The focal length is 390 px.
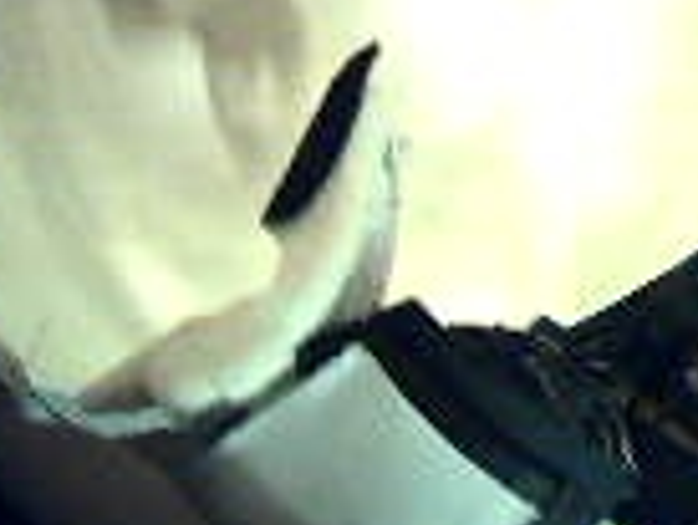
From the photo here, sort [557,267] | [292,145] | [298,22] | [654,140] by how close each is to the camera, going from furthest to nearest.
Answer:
[557,267] → [654,140] → [292,145] → [298,22]

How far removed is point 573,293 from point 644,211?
7.0cm

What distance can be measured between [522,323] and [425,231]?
112mm

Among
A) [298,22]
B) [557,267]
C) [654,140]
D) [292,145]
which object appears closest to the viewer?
[298,22]

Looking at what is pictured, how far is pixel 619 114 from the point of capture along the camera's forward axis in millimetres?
154

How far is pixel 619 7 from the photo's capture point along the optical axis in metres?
0.114

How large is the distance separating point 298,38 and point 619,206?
0.196 m

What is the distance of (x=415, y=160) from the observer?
15.5cm

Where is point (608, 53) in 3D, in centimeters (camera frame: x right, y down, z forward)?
(11.3, -8.0, 12.9)

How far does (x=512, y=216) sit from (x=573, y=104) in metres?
0.063

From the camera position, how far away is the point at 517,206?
18.1cm

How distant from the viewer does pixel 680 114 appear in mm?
162

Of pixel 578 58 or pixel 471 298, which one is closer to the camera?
pixel 578 58

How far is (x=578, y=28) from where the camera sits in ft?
0.394

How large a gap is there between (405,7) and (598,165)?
0.133 m

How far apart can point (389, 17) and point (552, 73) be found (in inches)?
2.99

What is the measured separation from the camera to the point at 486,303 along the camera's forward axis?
0.228 m

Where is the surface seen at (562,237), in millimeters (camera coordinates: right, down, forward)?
(112, -5, 204)

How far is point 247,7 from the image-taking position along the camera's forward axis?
11.0 cm

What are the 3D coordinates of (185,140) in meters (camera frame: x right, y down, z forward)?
(-0.060, -0.036, 0.143)

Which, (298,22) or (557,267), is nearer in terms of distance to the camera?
(298,22)

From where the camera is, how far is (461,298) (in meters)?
0.220

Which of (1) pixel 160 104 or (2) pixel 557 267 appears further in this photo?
(2) pixel 557 267
